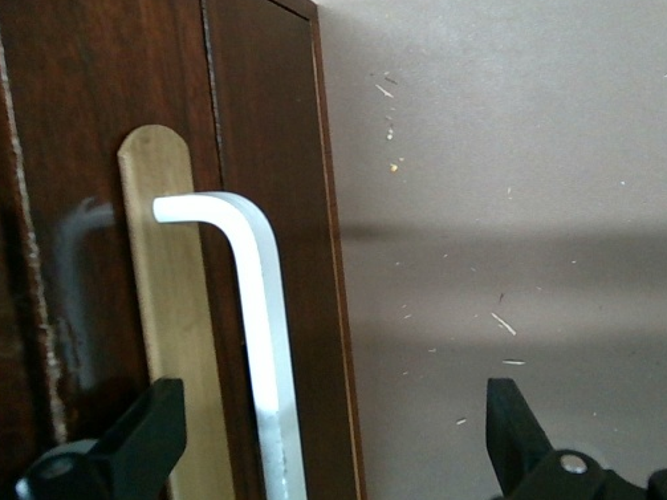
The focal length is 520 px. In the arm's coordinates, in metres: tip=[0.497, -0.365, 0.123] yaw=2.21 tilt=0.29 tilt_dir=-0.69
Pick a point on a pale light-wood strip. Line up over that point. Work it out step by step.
Pale light-wood strip: at (177, 316)
Going straight down, the gripper lands at: (417, 277)
Offset right in the image ≈ -0.042 m
Offset up in the image ≈ 0.030 m (as if seen from straight overhead; perspective puts the point's pixel below the landing spot)
Image right, in the arm's axes = (cos(yaw), sin(yaw)) = (cos(2.21), sin(2.21)) = (-0.597, 0.803)
Image up, in the arm's axes = (-sin(yaw), cos(yaw)) = (-0.803, -0.597)
Move = offset right * image right + offset up * image up = -0.042 * (-0.597, 0.803) + 0.030 * (-0.803, -0.597) = (0.001, -0.052) m
Goal = tip + move = (0.497, -0.365) + (0.001, -0.052) = (0.498, -0.417) m
Length of the move = sqrt(0.001^2 + (-0.052)^2) = 0.052 m
Already lined up (within 0.02 m)? 0.052 >= 0.02, so no
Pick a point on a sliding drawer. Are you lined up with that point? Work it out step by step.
Sliding drawer: at (88, 146)
Going straight down, the gripper lands at: (417, 277)
Offset right in the image ≈ -0.048 m
Offset up in the image ≈ 0.083 m
Image right, in the arm's axes = (cos(yaw), sin(yaw)) = (cos(2.21), sin(2.21)) = (-0.597, 0.803)
Image up, in the arm's axes = (-sin(yaw), cos(yaw)) = (-0.803, -0.597)
Move = offset right * image right + offset up * image up = -0.048 * (-0.597, 0.803) + 0.083 * (-0.803, -0.597) = (-0.038, -0.088) m
Goal = tip + move = (0.497, -0.365) + (-0.038, -0.088) = (0.459, -0.453) m
Length of the move = sqrt((-0.038)^2 + (-0.088)^2) = 0.096 m
Lined up (within 0.02 m)? 0.096 >= 0.02, so no
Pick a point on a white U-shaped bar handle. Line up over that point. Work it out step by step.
White U-shaped bar handle: at (259, 316)
Going straight down, the gripper lands at: (417, 277)
Offset right in the image ≈ -0.013 m
Offset up in the image ≈ 0.035 m (as if seen from straight overhead; perspective puts the point's pixel below the landing spot)
Image right, in the arm's axes = (cos(yaw), sin(yaw)) = (cos(2.21), sin(2.21)) = (-0.597, 0.803)
Image up, in the arm's axes = (-sin(yaw), cos(yaw)) = (-0.803, -0.597)
Move = offset right * image right + offset up * image up = -0.013 * (-0.597, 0.803) + 0.035 * (-0.803, -0.597) = (-0.020, -0.031) m
Goal = tip + move = (0.497, -0.365) + (-0.020, -0.031) = (0.477, -0.396) m
Length of the move = sqrt((-0.020)^2 + (-0.031)^2) = 0.037 m
Already lined up (within 0.02 m)? 0.037 >= 0.02, so no
